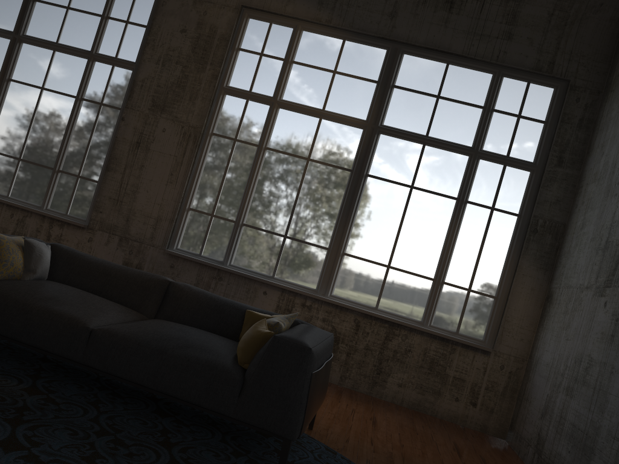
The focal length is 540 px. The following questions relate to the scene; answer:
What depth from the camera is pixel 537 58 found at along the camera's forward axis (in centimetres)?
653

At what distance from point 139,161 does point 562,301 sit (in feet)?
17.8

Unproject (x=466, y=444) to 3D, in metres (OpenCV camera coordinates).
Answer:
(1.60, 2.00, 5.47)

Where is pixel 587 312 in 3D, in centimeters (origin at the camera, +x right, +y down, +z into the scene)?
(257, 59, 495)

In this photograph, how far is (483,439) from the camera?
5950mm

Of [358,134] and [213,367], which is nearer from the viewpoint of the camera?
[213,367]

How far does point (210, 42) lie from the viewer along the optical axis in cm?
709

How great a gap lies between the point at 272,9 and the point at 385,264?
365cm

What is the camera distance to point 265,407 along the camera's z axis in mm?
3213

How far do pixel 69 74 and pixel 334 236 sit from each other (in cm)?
432

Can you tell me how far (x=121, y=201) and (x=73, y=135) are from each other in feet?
3.96

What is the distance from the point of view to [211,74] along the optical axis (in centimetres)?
706

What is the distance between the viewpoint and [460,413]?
634 centimetres

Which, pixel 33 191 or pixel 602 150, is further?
pixel 33 191

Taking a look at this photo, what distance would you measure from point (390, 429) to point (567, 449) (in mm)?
1536

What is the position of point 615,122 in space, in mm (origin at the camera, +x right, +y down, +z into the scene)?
(3249, -1344, 5697)

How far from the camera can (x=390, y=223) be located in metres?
6.68

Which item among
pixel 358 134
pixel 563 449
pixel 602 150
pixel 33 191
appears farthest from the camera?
pixel 33 191

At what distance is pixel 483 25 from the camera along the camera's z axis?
262 inches

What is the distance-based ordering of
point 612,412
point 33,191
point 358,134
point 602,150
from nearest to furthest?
point 612,412
point 602,150
point 358,134
point 33,191

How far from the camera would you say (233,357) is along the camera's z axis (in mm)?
3556

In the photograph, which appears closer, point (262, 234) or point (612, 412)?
point (612, 412)

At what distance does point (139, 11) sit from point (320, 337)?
5731 mm
